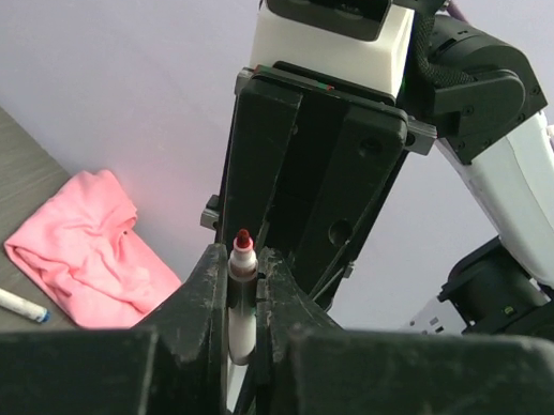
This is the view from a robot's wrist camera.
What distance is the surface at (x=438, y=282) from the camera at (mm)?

768mm.

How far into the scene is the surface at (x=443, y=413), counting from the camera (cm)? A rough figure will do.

3cm.

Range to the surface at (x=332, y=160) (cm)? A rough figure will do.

17cm.

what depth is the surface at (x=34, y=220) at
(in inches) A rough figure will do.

22in.

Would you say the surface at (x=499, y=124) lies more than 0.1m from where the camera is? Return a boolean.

True

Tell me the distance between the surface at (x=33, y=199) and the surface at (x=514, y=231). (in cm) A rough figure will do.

57cm.

